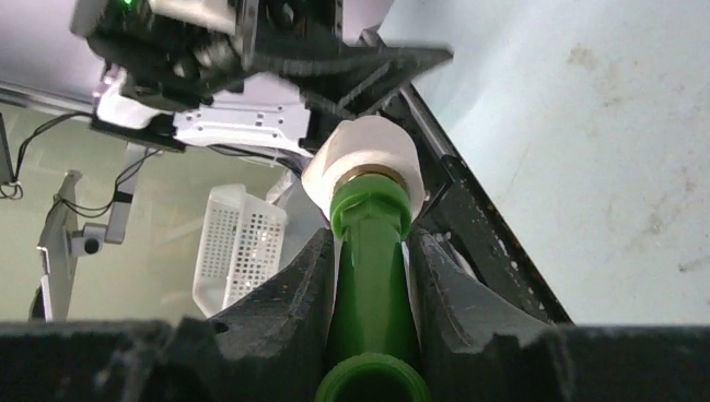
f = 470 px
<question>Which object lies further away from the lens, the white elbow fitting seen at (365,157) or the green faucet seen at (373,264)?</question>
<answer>white elbow fitting</answer>
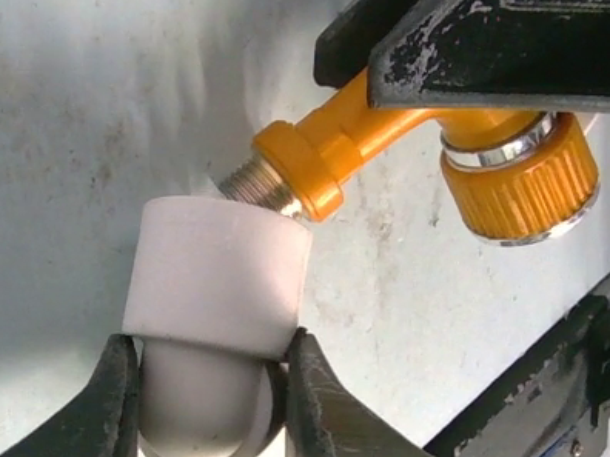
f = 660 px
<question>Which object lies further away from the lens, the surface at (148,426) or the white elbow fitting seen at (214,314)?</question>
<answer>white elbow fitting seen at (214,314)</answer>
